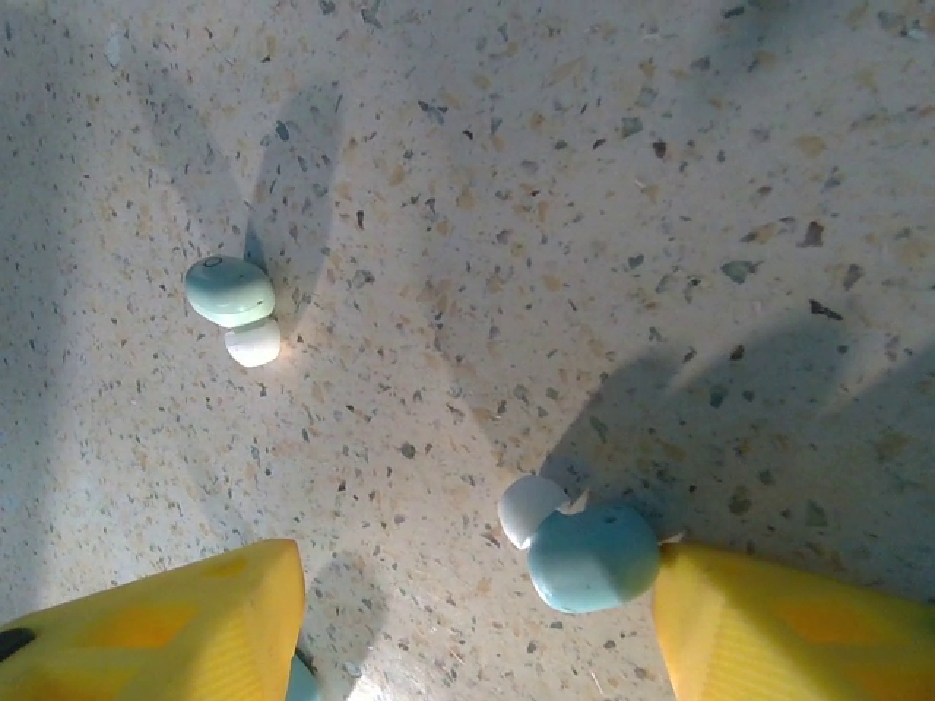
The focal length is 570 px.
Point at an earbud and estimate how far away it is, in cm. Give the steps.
Location: (228, 291)
Opposite edges: (203, 259), (278, 352)
Size in the image = √((278 − 203)² + (352 − 259)²) = 119 px
Physical size ≈ 2.6 cm
Depth = focal length × physical size ÷ size in the image = 570 × 2.6 ÷ 119 = 12.5 cm
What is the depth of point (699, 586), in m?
0.08
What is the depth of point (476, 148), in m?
0.10
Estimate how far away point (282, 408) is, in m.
0.14
